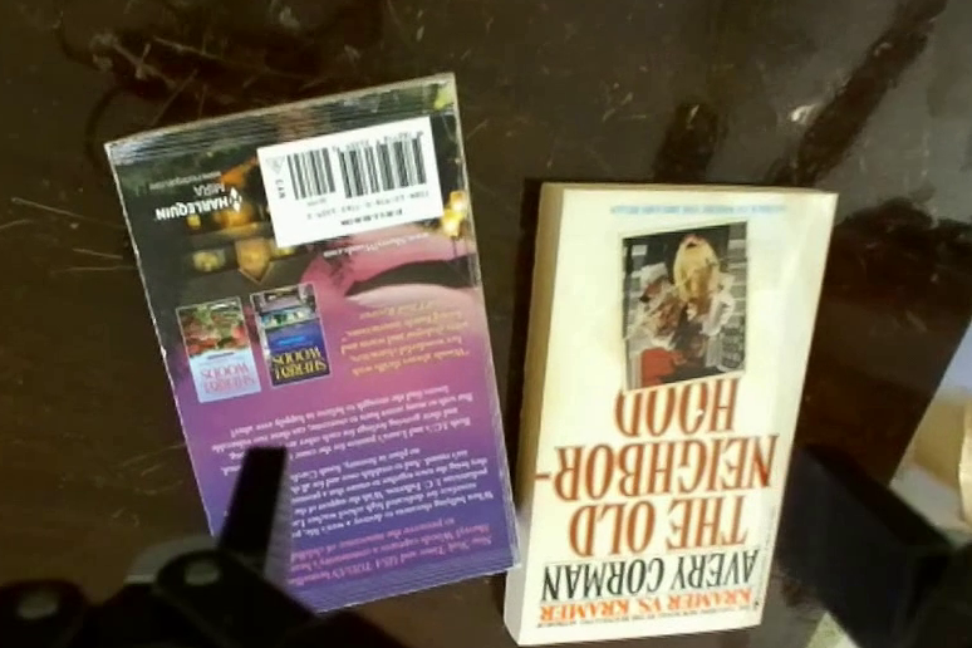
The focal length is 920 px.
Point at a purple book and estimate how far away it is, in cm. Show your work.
Position in the image: (364, 357)
Edges: (277, 105), (374, 601)
Span in pixels = sqrt((374 - 277)^2 + (601 - 105)^2) = 505 px
Real span ≈ 17.5 cm
Depth = focal length * real span / span in pixels = 920 * 17.5 / 505 = 31.9 cm
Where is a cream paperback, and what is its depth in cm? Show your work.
Position in the image: (678, 431)
Edges: (648, 637), (689, 185)
Span in pixels = sqrt((689 - 648)^2 + (637 - 185)^2) = 454 px
Real span ≈ 17.7 cm
Depth = focal length * real span / span in pixels = 920 * 17.7 / 454 = 35.9 cm
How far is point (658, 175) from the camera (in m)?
0.328
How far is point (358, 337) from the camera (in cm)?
30.2
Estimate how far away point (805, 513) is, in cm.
15.3
